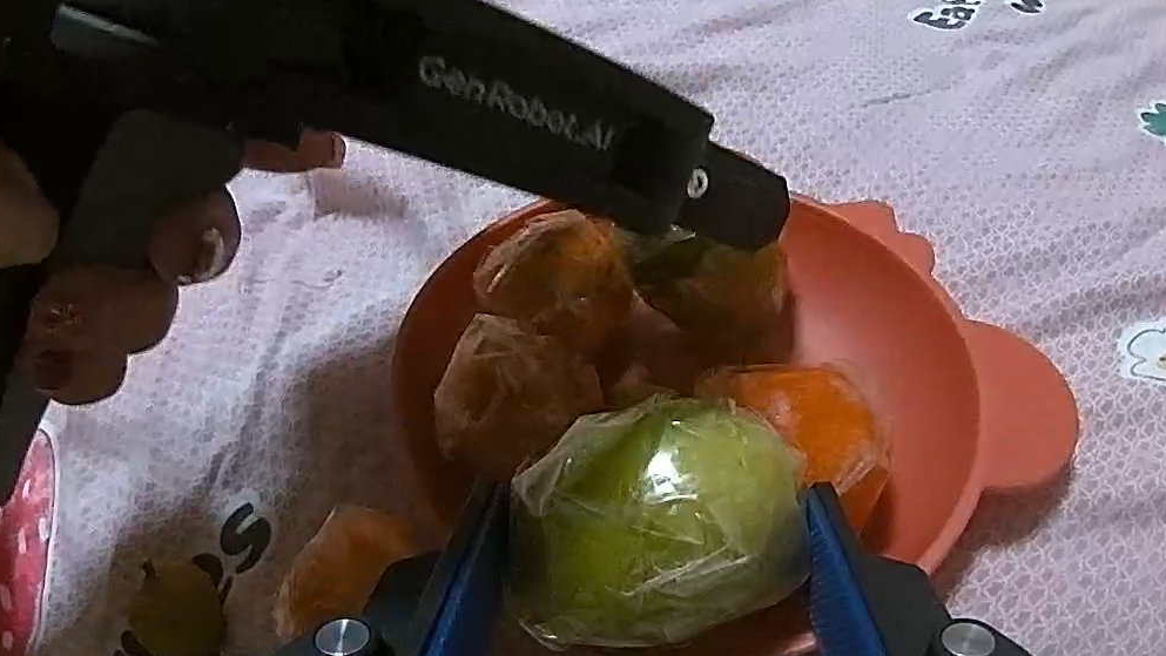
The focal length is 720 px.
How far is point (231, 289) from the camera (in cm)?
21.9
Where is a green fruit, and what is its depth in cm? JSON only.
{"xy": [658, 526], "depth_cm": 9.7}
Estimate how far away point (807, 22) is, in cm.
29.8
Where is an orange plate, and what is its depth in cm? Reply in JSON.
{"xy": [977, 410], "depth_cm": 13.9}
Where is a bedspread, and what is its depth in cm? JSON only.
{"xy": [1160, 150], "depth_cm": 22.2}
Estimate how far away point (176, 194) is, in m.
0.095
